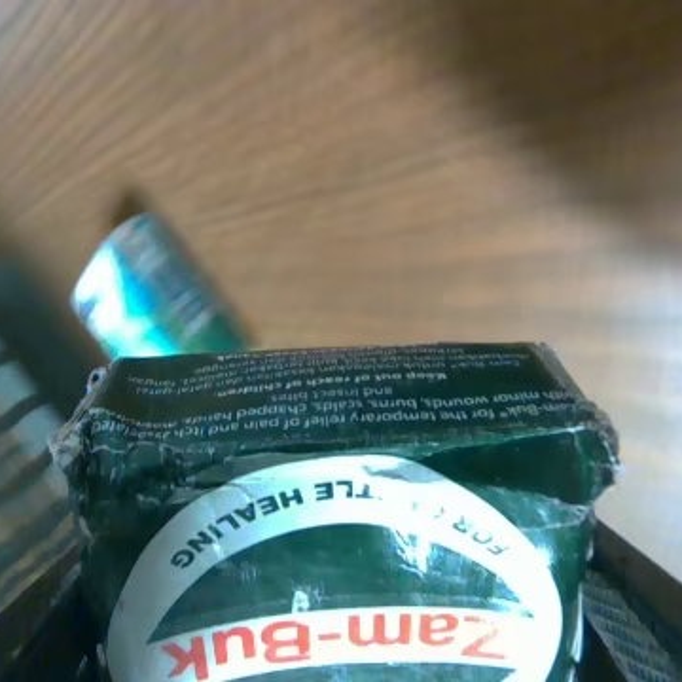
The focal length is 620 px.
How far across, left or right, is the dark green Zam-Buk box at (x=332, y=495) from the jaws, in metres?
0.002 meters to the right

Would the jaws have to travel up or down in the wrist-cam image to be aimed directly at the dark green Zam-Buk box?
up

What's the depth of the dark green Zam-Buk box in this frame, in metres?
0.063 meters

